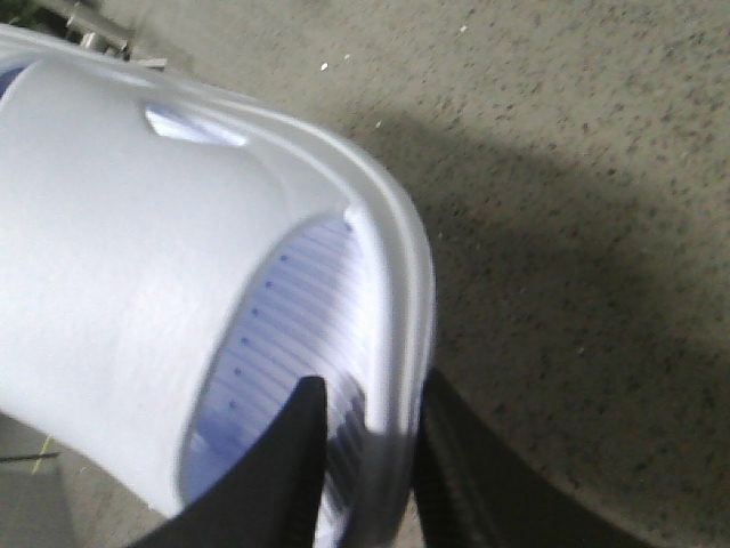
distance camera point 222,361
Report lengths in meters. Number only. 0.128
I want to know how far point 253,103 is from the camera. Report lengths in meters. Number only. 0.168
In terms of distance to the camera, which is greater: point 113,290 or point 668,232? point 668,232
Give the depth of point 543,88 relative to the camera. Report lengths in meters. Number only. 0.248
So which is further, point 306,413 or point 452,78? point 452,78
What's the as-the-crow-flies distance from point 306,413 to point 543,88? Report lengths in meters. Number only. 0.203
